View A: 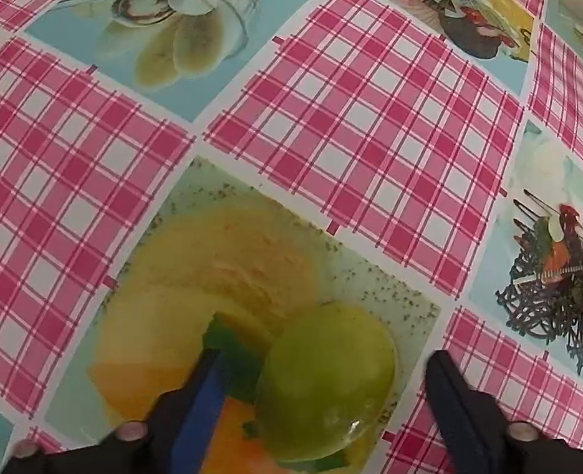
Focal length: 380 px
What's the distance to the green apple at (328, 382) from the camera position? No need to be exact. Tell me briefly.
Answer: 4 inches or so.
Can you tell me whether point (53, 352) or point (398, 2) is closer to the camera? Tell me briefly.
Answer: Point (53, 352) is closer to the camera.
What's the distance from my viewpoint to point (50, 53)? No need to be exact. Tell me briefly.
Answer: 5 inches from the camera.
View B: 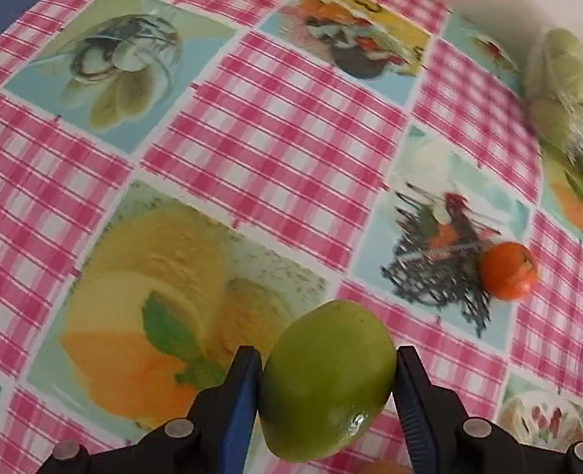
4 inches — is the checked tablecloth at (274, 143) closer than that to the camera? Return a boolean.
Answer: false
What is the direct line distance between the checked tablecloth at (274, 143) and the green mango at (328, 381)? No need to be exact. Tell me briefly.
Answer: The distance is about 6 inches.
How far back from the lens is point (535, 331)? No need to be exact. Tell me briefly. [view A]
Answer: Looks like 6 inches.
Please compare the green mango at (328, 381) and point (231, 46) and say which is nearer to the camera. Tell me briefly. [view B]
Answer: The green mango at (328, 381) is closer to the camera.
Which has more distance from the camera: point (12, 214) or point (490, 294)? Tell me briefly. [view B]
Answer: Point (490, 294), it's more distant.
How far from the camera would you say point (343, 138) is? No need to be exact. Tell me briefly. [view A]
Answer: Roughly 6 inches from the viewpoint.
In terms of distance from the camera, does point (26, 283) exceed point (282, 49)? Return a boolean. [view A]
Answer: false
